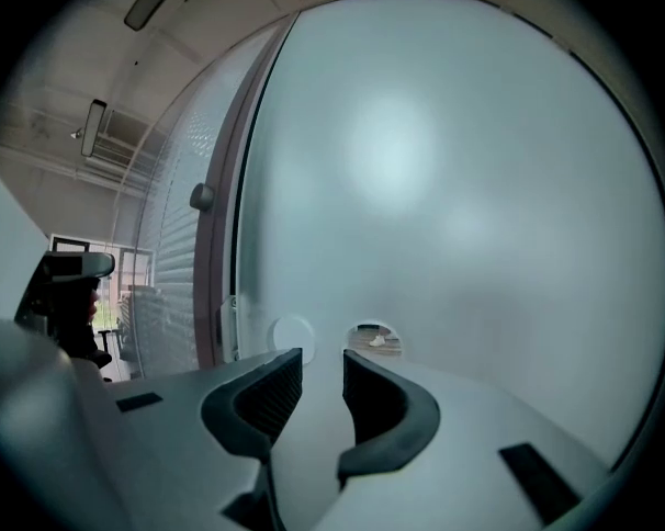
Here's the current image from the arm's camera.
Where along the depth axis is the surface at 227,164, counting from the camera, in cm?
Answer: 15.7 centimetres.
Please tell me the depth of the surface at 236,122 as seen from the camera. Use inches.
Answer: 6.4 inches.
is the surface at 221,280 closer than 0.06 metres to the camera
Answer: No.
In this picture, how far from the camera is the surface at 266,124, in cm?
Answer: 19.3 centimetres.
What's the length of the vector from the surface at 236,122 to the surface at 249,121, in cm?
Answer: 1.9 centimetres.
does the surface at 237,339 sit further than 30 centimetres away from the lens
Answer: No.
